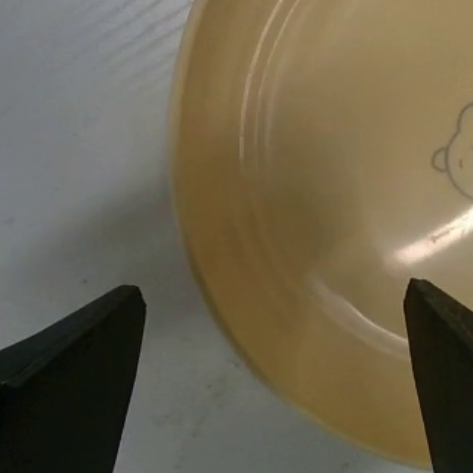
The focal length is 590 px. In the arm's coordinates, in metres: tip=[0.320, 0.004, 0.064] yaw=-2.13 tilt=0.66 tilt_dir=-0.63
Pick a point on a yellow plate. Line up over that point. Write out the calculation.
Yellow plate: pixel (470, 76)
Spot straight below the gripper: (272, 262)
Error right in the picture: about 0.060 m
Error up in the picture: about 0.054 m
Picture right, in the arm's axes = (cos(yaw), sin(yaw)) = (cos(-2.13), sin(-2.13)) = (-0.531, -0.848)
Picture up, in the arm's axes = (-sin(yaw), cos(yaw)) = (0.848, -0.531)
Move = error right * picture right + error up * picture up = 0.060 * (-0.531, -0.848) + 0.054 * (0.848, -0.531) = (0.014, -0.080) m
Target = tip + move = (0.320, 0.004) + (0.014, -0.080) = (0.334, -0.076) m
Distance to move = sqrt(0.014^2 + (-0.080)^2) = 0.081 m
Lined up before moving (within 0.02 m)? 0.081 >= 0.02, so no
